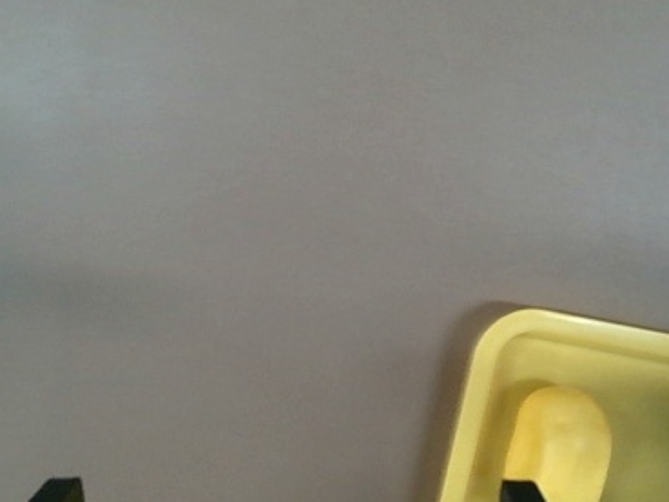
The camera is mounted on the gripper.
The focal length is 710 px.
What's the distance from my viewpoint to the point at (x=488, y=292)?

458 millimeters

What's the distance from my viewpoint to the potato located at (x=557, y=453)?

432 millimeters

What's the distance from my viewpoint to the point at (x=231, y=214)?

458 millimeters

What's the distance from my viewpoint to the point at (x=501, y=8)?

440 millimeters

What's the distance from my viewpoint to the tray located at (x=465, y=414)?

453 millimeters

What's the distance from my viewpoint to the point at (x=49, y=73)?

452 millimeters

